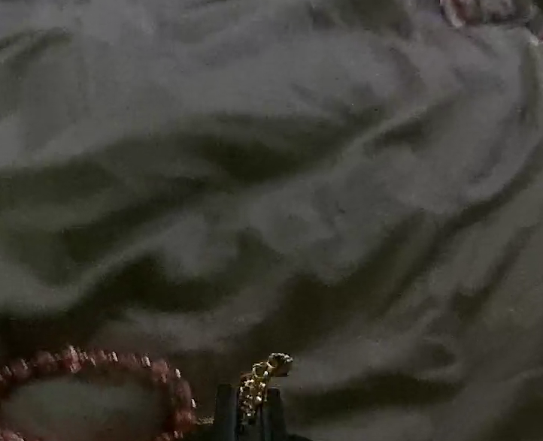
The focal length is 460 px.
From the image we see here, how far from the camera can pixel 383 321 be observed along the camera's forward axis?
156 mm

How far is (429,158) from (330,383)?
0.334ft

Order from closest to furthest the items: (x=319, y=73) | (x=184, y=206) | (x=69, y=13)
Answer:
(x=184, y=206)
(x=319, y=73)
(x=69, y=13)

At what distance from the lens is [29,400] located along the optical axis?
129 millimetres

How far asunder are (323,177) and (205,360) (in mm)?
81

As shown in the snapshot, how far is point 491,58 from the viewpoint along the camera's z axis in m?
0.246

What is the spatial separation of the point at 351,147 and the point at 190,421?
0.395ft

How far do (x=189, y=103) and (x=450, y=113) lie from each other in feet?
0.388

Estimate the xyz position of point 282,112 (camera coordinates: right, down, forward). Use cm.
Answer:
(0.5, -4.4, 18.3)

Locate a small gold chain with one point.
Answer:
(262, 381)

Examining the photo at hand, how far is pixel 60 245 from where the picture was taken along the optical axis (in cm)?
14.8

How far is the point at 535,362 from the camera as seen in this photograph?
5.49 inches

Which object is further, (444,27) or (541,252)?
(444,27)

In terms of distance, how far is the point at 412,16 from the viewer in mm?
249

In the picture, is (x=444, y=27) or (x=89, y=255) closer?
(x=89, y=255)

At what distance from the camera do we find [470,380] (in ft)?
0.471

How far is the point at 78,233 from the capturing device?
5.91 inches

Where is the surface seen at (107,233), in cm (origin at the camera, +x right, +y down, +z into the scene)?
(-5.6, 0.3, 15.3)
